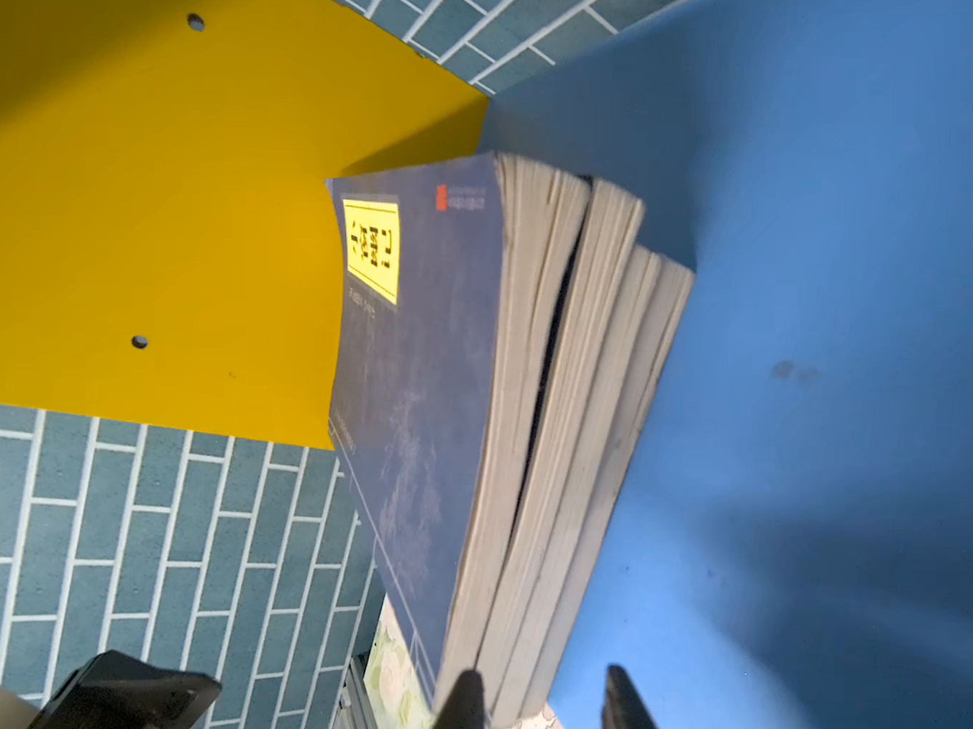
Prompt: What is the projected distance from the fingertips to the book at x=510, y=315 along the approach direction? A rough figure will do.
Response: 4 cm

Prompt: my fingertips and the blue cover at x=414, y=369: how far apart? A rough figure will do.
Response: 9 cm

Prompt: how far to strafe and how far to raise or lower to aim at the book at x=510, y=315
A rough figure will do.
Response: Left 0 cm / up 6 cm

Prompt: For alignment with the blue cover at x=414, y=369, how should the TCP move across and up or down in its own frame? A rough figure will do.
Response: Left 3 cm / up 3 cm

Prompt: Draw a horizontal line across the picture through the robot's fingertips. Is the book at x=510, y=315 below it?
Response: No

